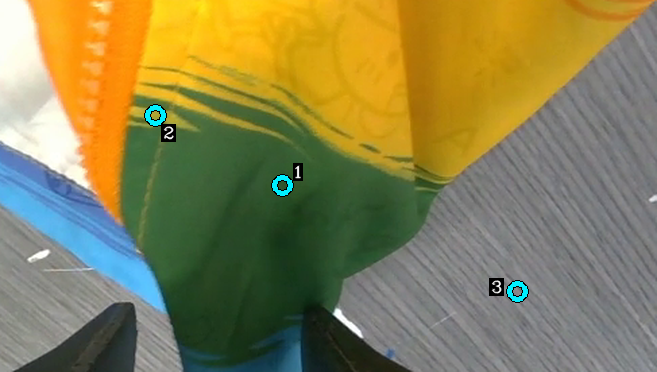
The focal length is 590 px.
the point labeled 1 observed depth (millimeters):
109
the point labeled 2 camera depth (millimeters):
95
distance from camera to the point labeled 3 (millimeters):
181
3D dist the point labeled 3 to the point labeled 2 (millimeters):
127
